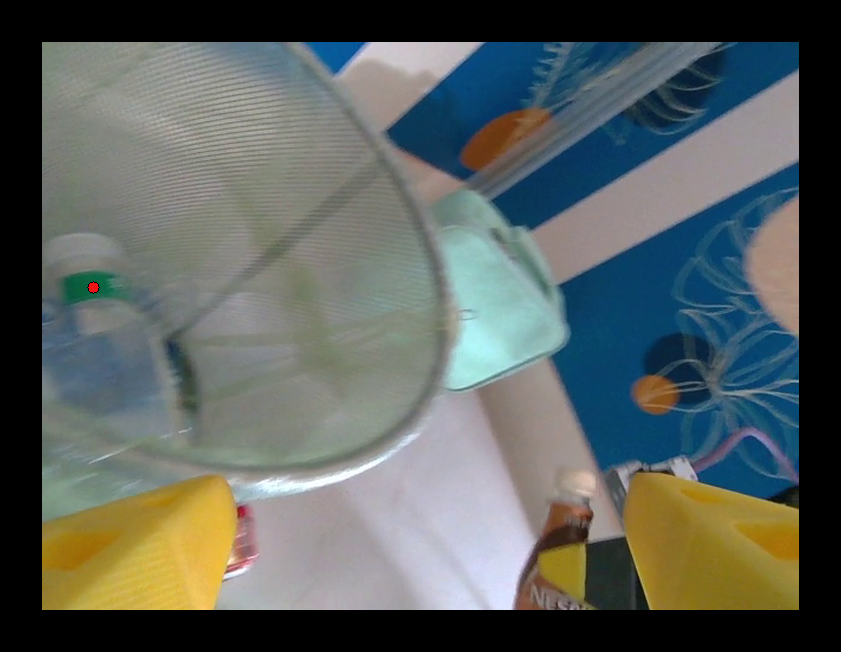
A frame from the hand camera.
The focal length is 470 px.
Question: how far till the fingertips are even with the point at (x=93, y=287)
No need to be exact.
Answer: 171 mm

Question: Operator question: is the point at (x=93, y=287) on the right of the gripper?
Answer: no

